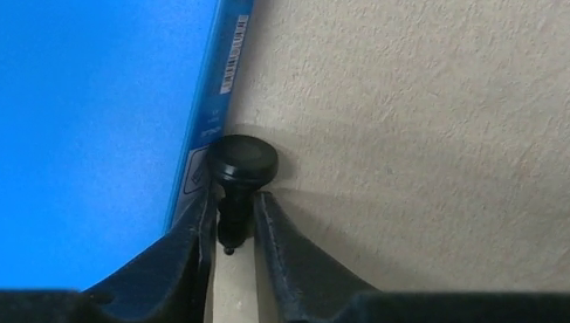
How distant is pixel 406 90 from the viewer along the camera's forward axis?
0.135 m

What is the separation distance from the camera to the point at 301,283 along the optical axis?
0.269 ft

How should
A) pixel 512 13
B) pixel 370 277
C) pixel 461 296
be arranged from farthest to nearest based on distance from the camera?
pixel 370 277, pixel 512 13, pixel 461 296

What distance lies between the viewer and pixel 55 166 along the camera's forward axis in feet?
0.486

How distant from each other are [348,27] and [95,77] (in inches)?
2.73

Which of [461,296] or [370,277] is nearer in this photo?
[461,296]

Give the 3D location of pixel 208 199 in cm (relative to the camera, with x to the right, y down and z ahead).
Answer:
(-2.0, 1.0, 13.4)

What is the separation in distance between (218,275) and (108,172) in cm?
4.9

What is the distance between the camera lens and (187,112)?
0.129 meters

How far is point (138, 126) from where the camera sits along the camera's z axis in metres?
0.135

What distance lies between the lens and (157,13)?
12.4cm

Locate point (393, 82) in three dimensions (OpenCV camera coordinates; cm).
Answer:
(2.8, -2.1, 13.5)

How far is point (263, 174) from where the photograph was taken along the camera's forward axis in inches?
5.41

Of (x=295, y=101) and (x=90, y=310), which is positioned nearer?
(x=90, y=310)

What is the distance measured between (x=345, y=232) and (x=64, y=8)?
100mm

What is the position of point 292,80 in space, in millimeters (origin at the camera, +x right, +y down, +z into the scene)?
(2, -22, 140)

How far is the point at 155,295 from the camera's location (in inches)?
2.93

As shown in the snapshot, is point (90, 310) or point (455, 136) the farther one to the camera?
point (455, 136)

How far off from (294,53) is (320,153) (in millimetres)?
29

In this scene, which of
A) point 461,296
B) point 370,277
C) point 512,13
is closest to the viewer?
point 461,296

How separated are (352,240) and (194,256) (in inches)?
2.51

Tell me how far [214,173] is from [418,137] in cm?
5.5

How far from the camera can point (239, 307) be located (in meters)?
0.164
